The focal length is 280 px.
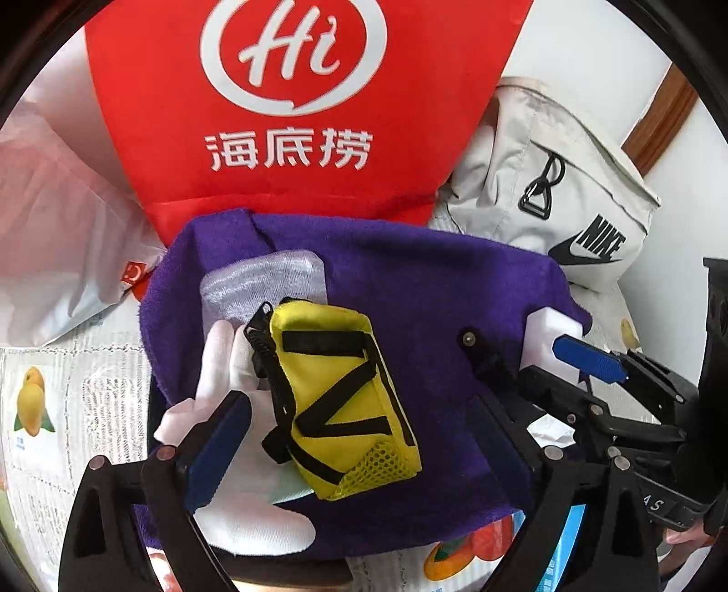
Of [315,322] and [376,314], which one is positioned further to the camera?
[376,314]

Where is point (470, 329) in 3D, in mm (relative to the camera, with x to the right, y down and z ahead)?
(85, 10, 204)

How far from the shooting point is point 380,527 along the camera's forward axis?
12.4 centimetres

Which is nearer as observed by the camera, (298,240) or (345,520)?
(345,520)

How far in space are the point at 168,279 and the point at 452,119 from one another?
7.79 inches

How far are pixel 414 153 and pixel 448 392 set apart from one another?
0.163 meters

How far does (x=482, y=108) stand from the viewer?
0.394 feet

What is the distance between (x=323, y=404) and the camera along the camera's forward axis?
0.415 feet

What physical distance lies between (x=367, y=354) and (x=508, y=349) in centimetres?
13.2

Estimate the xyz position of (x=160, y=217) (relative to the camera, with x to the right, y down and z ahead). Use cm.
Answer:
(-14.9, -7.4, 16.2)

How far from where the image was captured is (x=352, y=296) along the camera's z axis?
202mm

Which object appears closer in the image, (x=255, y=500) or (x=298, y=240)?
(x=255, y=500)

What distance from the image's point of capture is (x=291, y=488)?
0.346ft

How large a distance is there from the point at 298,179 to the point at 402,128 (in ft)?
0.236

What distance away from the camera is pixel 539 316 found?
19.2 centimetres

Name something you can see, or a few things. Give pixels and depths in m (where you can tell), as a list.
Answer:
- silvery packet (263,287): 0.174 m
- purple towel (410,283): 0.218 m
- white plastic bag (58,228)
- fruit-printed cover (45,410)
- yellow pouch (341,401): 0.131 m
- red paper bag (295,114): 0.116 m

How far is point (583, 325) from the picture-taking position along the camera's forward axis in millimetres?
202

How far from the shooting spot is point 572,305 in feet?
0.698
